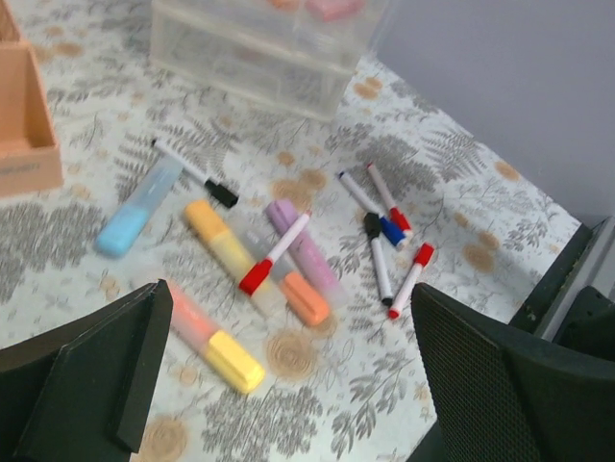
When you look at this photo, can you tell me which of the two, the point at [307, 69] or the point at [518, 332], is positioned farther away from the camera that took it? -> point at [307, 69]
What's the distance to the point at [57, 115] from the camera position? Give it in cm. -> 38.6
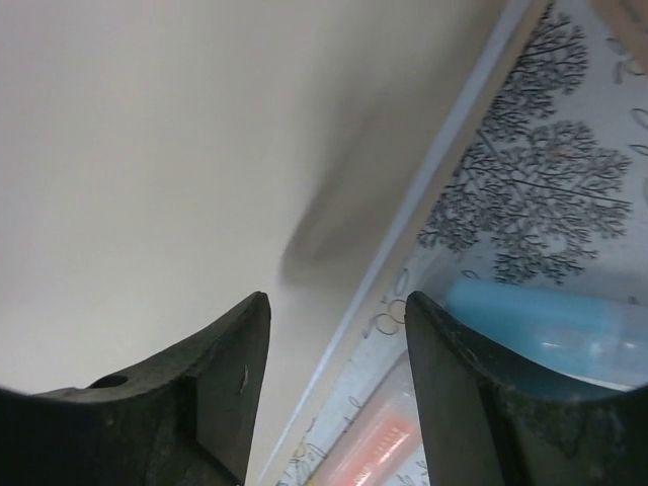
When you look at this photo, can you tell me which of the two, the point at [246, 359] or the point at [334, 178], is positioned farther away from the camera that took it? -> point at [334, 178]
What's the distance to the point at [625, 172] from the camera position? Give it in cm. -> 11.4
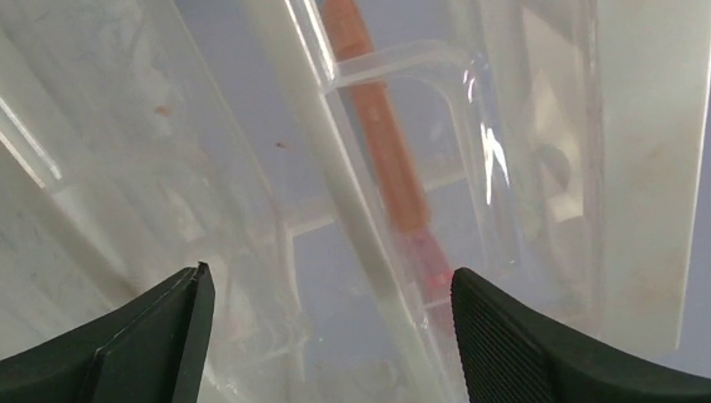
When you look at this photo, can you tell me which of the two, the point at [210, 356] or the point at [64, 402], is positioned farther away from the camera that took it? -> point at [210, 356]
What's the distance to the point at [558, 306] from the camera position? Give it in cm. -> 20.0
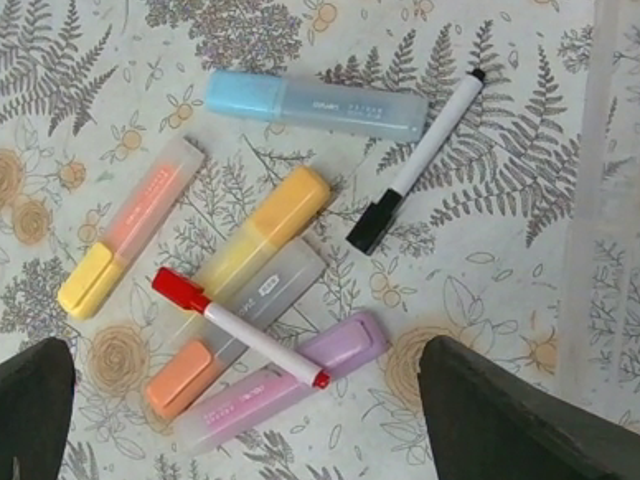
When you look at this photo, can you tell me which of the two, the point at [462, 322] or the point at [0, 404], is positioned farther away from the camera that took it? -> point at [462, 322]
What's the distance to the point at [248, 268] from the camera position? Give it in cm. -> 36.4
